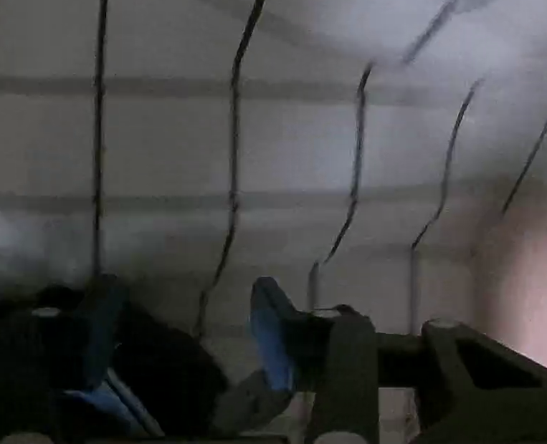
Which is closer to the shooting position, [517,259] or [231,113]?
[231,113]

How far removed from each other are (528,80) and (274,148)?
9.7cm

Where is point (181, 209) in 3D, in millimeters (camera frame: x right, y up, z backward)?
(-33, 4, -194)

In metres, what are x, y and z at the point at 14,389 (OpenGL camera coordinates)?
(-0.035, -0.025, -0.067)

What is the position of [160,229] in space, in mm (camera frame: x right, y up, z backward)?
(-42, -3, -195)

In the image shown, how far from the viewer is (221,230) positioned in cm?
20.6

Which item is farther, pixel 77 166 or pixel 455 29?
pixel 77 166

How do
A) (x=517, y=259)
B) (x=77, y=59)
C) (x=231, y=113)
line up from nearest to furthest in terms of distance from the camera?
(x=77, y=59)
(x=231, y=113)
(x=517, y=259)

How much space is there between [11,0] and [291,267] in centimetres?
15.4

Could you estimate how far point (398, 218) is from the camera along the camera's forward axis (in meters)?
0.234

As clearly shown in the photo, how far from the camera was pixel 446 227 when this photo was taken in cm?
24.5

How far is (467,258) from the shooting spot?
0.255 meters

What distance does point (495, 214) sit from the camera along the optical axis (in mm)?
242

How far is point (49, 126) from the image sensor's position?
0.162 m

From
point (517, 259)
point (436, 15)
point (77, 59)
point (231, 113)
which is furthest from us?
point (517, 259)

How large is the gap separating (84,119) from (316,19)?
0.265 feet

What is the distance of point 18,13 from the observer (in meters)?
0.141

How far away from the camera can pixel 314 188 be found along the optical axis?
212 mm

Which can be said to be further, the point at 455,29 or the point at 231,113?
the point at 231,113

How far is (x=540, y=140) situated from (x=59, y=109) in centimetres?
20.2

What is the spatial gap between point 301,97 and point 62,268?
4.32 inches

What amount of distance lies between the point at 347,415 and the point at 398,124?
0.512 feet

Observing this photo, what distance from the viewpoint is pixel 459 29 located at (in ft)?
0.443
